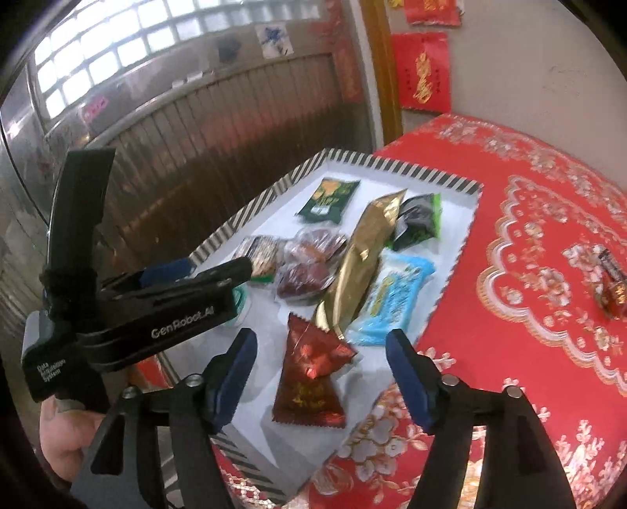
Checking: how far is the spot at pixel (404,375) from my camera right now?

The camera sees the spot at pixel (404,375) at a depth of 8.5 centimeters.

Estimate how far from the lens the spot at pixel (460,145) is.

The distance between the lens and the spot at pixel (460,145) is 35.5 centimeters.

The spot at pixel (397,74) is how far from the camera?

In this image, the depth of the spot at pixel (397,74) is roughly 52.4 centimeters.

